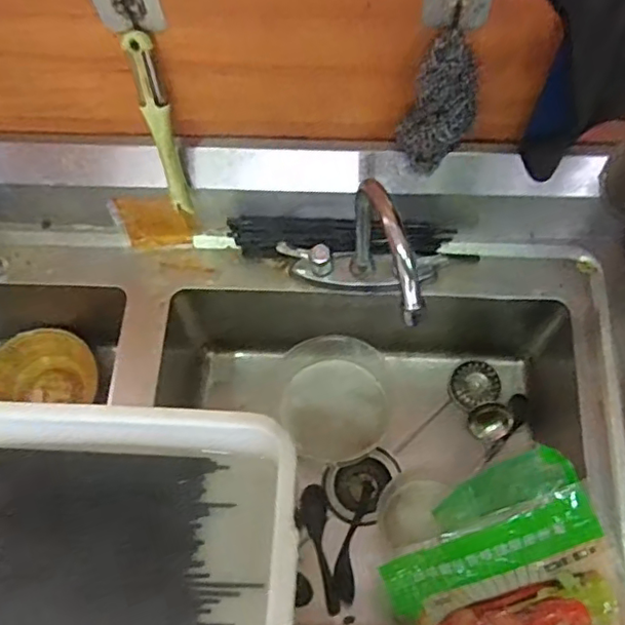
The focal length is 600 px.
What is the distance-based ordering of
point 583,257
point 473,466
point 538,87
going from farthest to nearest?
point 473,466 → point 583,257 → point 538,87

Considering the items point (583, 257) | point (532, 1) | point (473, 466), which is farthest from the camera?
point (473, 466)

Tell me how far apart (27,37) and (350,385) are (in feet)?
1.74

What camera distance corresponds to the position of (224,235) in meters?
0.78

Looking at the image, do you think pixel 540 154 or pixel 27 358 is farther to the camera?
pixel 27 358

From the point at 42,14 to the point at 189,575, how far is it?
0.54m

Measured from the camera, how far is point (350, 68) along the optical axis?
2.024ft

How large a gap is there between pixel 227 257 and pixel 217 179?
0.310 ft

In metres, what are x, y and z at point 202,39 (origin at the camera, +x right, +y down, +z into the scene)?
(-0.098, -0.243, 0.599)

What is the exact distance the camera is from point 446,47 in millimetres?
556

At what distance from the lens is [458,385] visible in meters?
0.86

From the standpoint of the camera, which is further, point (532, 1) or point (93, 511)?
point (93, 511)

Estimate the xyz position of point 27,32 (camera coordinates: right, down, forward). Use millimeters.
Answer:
(-259, -250, 613)

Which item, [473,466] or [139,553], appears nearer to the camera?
[139,553]

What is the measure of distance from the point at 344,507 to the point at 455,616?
243 millimetres

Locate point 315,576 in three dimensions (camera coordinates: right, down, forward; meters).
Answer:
(0.005, 0.351, 0.754)

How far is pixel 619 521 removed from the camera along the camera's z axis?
59.3cm

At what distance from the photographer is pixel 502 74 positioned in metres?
0.60

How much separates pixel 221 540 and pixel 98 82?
1.575 ft

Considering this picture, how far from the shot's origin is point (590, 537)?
1.851 feet

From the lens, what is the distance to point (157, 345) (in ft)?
2.43

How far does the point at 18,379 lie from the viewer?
35.58 inches

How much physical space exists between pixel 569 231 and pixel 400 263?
341 millimetres
